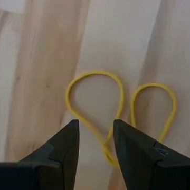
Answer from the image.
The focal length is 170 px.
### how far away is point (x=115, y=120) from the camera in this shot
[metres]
approx. 0.106 m

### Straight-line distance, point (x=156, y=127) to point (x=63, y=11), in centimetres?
approx. 10.3 cm

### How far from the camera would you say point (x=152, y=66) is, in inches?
approx. 4.7 in

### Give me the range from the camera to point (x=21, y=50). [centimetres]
approx. 11.8 cm

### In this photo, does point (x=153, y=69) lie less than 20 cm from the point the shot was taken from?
yes

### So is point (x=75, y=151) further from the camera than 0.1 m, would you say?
no

